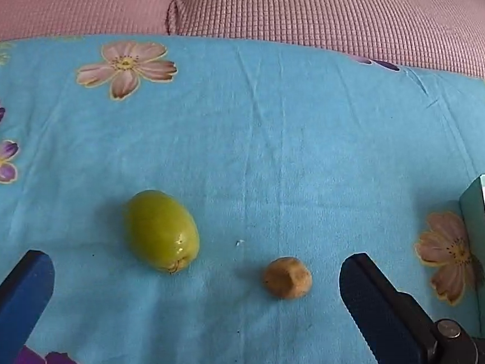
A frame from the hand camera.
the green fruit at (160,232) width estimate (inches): 1.9
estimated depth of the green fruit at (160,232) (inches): 7.1
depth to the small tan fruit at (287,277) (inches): 6.7
